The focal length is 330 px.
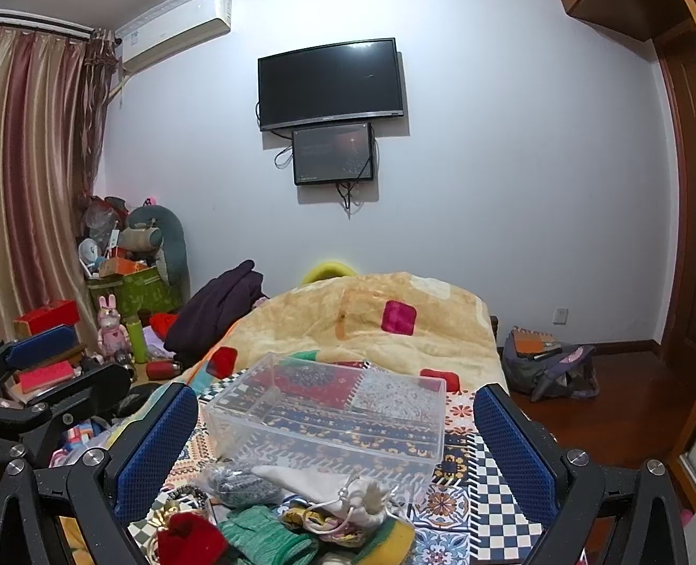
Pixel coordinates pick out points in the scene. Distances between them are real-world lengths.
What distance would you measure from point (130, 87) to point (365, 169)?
5.987 ft

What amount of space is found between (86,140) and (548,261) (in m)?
2.933

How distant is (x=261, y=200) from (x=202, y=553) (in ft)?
5.536

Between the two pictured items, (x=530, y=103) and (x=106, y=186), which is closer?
(x=530, y=103)

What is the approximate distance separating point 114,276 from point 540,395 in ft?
7.147

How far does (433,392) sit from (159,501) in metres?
0.360

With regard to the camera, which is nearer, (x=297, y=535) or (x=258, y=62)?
(x=297, y=535)

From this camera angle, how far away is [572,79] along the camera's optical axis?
1.195 meters

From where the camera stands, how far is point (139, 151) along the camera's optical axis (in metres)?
1.725

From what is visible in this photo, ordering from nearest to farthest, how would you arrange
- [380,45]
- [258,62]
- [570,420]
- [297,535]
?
[297,535] < [570,420] < [380,45] < [258,62]

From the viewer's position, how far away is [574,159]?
1320 millimetres

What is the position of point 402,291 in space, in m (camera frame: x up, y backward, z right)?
(-0.024, -0.867, 0.145)

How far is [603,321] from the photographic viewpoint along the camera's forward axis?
1.491 m

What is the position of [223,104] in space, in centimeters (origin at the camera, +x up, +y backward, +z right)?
(102.5, -157.3, -69.4)

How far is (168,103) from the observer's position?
5.308ft

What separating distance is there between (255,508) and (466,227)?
1533mm

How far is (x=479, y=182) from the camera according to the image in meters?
1.464

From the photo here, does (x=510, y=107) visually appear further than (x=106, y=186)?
No

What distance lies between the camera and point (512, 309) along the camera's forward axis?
1591 mm

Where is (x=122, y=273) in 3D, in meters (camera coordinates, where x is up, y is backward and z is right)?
(0.059, -1.417, -1.172)

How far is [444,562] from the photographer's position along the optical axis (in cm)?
20.4

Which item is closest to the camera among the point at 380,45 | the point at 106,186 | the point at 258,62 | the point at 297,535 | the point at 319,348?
the point at 297,535

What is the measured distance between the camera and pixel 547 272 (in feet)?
4.931
